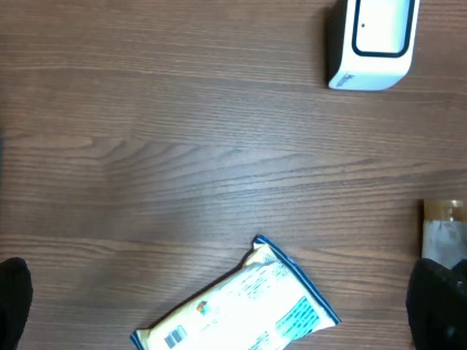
[INFO] the white barcode scanner left-right relation to gripper: Right.
[INFO] end effector advance needed to reach the white barcode scanner: 372 mm.
[INFO] Image vertical correction to aim the gripper at the white barcode scanner: Up.
